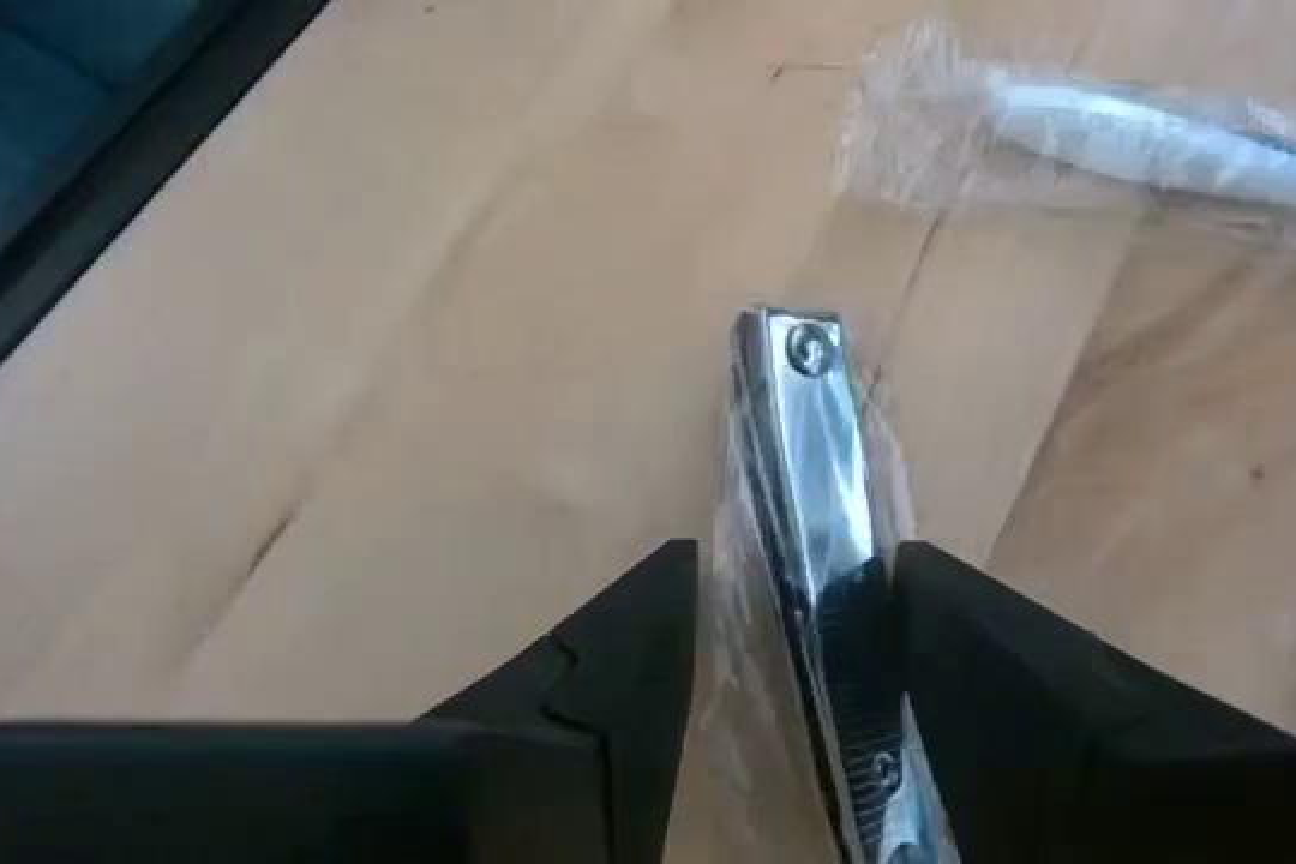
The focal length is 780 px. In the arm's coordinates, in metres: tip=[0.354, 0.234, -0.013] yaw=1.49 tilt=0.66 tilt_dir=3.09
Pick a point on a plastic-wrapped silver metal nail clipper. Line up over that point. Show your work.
Plastic-wrapped silver metal nail clipper: pixel (817, 519)
Going straight down, the gripper lands at: (814, 569)
Error right in the image ≈ 0.000 m
Error up in the image ≈ 0.005 m
Image right, in the arm's axes = (cos(yaw), sin(yaw)) = (cos(1.49), sin(1.49)) = (0.081, 0.997)
Image up, in the arm's axes = (-sin(yaw), cos(yaw)) = (-0.997, 0.081)
Move = error right × image right + error up × image up = 0.000 × (0.081, 0.997) + 0.005 × (-0.997, 0.081) = (-0.005, 0.000) m
Target = tip + move = (0.354, 0.234) + (-0.005, 0.000) = (0.349, 0.234) m
Length of the move = √((-0.005)² + 0.000²) = 0.005 m
Lined up to begin with (within 0.02 m)? 0.005 < 0.02, so yes
